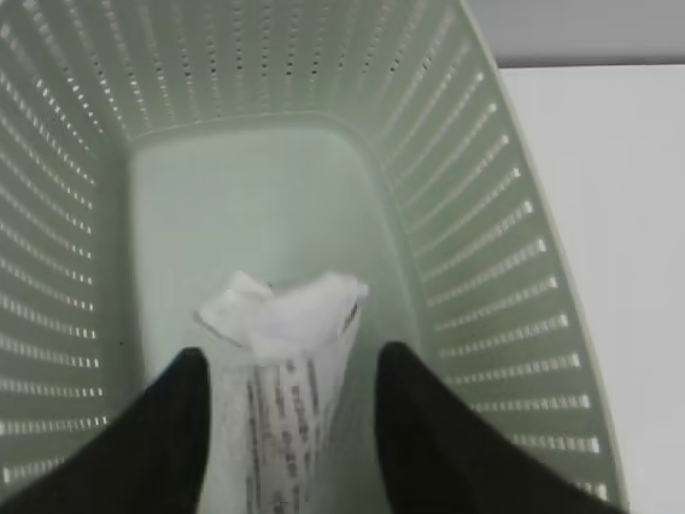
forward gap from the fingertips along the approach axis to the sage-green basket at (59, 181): 8.7 centimetres
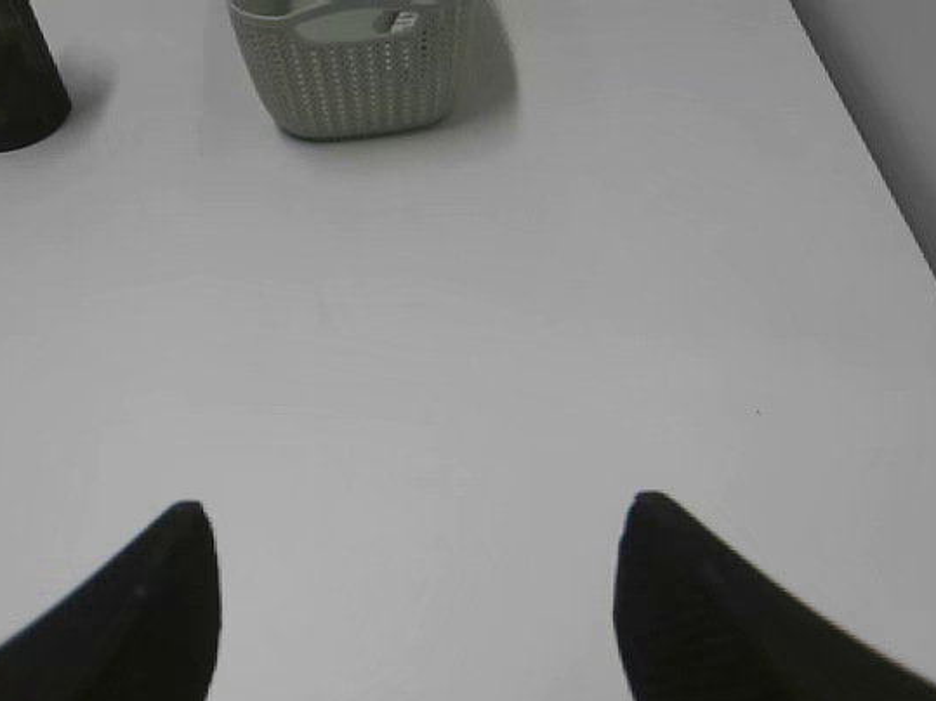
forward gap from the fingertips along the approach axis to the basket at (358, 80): 42.7 centimetres
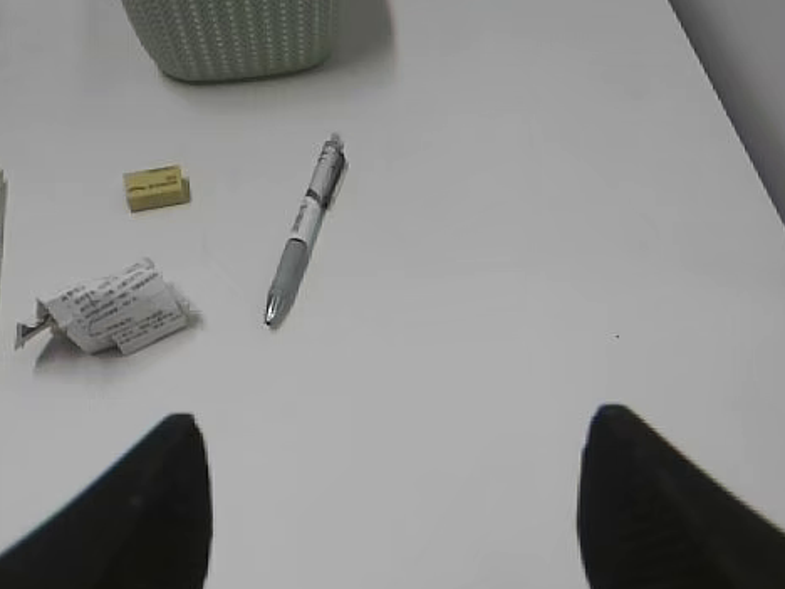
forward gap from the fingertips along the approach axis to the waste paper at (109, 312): 25.0 centimetres
